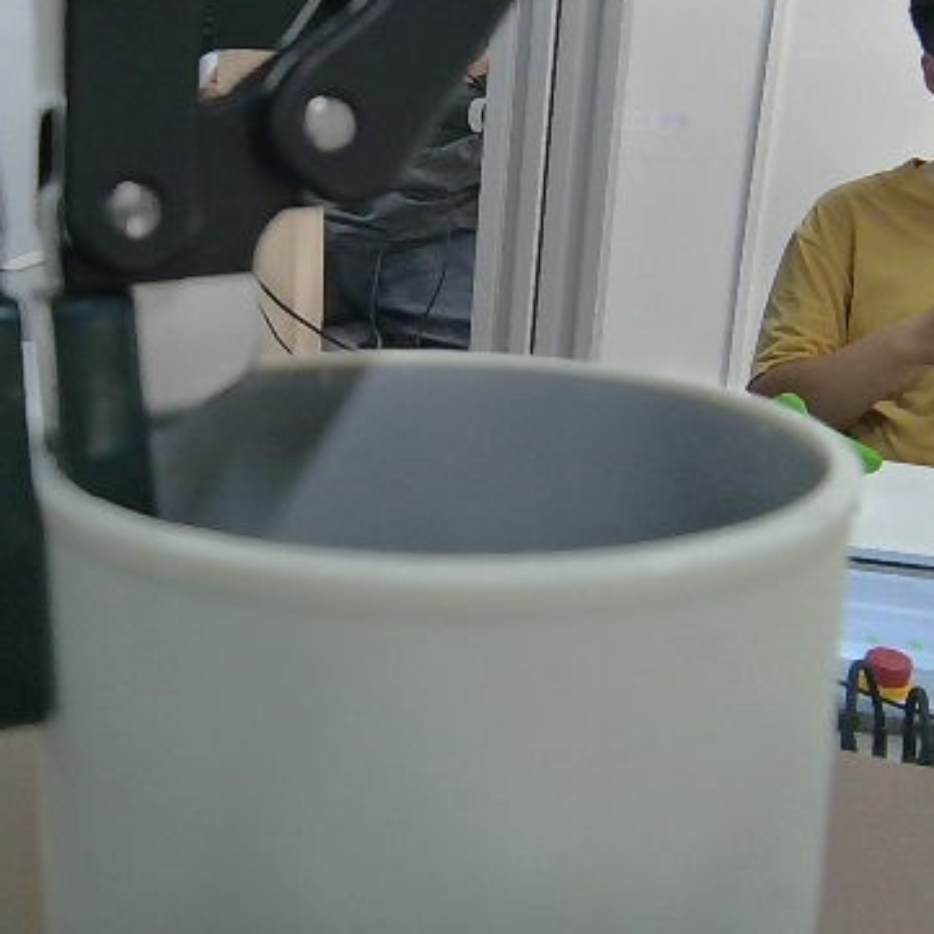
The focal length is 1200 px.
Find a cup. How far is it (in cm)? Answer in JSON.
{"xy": [461, 648], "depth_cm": 8.6}
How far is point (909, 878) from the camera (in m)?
0.528
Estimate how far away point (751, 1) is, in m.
2.267
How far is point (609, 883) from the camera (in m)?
0.092
